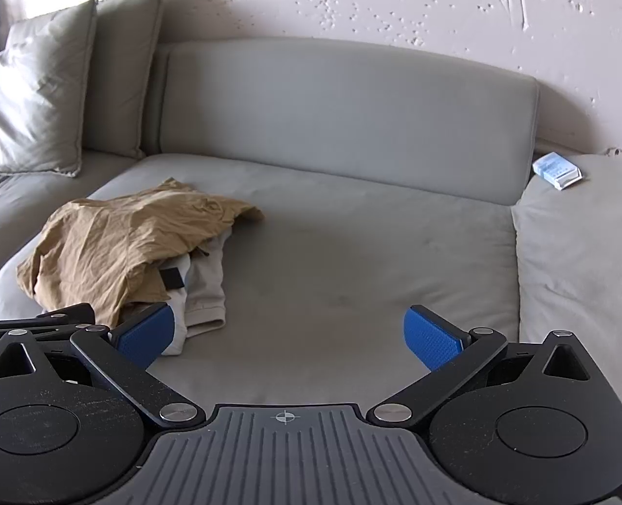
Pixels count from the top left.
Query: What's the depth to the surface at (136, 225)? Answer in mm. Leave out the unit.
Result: 411
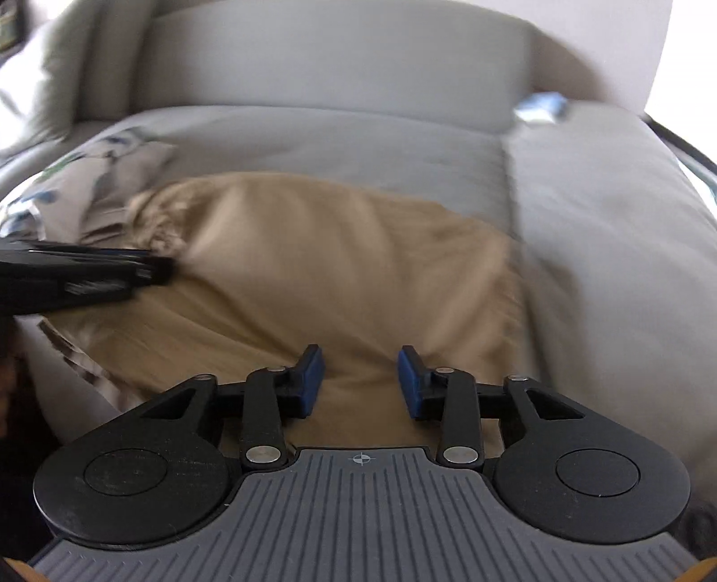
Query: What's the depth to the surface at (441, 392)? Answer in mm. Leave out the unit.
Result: 94
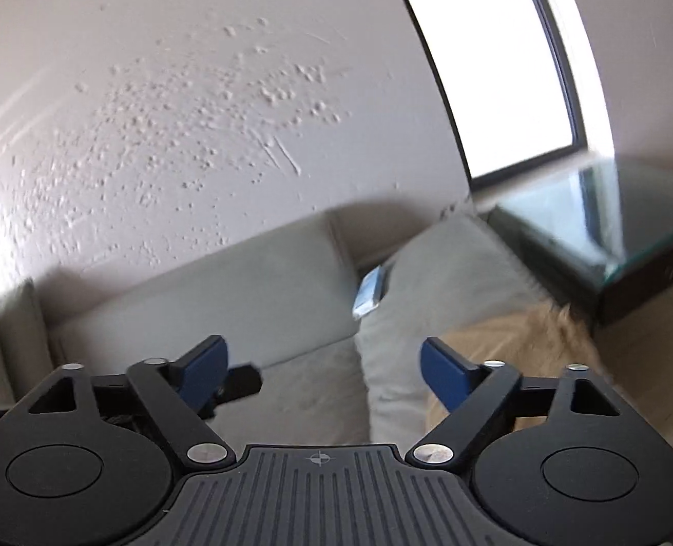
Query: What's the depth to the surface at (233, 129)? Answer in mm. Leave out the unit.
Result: 792
